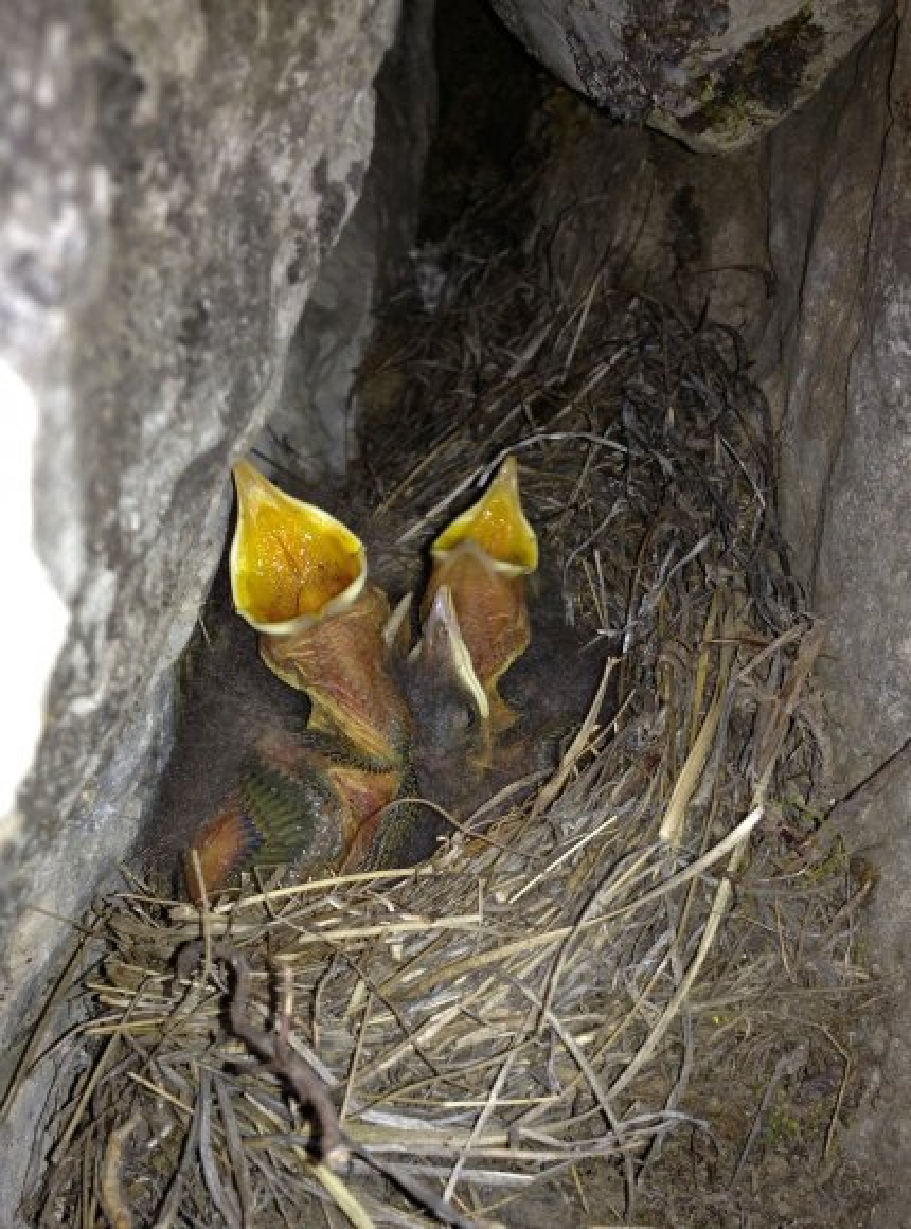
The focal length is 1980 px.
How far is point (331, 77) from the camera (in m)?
0.347
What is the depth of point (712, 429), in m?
0.473
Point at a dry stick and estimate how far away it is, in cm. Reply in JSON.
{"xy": [301, 1085], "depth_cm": 35.9}
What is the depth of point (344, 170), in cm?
36.2
